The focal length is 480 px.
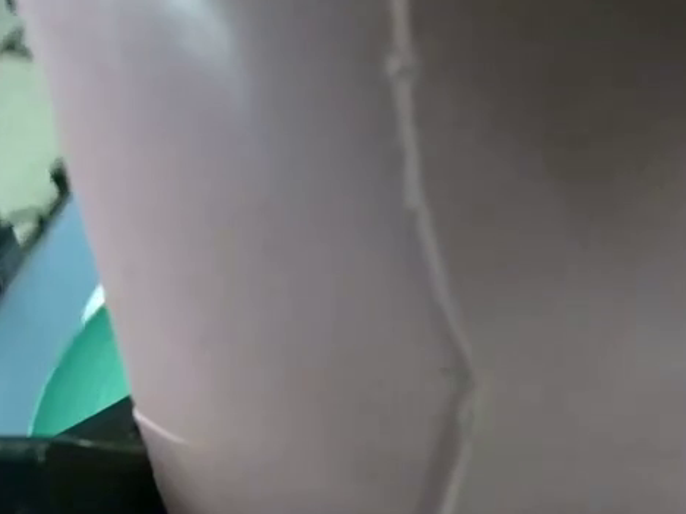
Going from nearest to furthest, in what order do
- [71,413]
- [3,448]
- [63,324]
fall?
1. [3,448]
2. [71,413]
3. [63,324]

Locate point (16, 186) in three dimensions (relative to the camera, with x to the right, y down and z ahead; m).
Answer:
(-0.985, -0.213, 1.357)

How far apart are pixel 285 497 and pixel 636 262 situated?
48mm

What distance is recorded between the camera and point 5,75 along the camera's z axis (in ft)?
5.492

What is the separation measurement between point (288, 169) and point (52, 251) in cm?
40.5

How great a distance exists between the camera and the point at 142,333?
0.059m

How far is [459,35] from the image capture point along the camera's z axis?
4.5 cm

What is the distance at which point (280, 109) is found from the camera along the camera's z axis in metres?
0.047

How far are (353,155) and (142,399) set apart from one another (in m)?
0.044

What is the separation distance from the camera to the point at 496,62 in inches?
1.79

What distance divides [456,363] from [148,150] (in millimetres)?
41

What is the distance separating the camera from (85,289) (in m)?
0.355

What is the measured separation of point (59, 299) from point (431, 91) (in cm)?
38.1

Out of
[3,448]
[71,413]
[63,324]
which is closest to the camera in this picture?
[3,448]

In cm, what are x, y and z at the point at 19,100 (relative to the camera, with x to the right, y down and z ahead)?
(-114.5, -55.6, 159.2)

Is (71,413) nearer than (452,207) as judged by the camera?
No

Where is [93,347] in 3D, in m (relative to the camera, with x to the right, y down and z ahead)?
(-0.164, 0.059, 0.298)

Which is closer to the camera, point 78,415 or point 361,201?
point 361,201

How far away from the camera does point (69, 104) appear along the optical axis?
2.07 inches

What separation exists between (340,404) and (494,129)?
0.034 m

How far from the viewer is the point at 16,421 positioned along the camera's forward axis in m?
0.293

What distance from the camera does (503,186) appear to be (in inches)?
1.90

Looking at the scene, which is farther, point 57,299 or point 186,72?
point 57,299
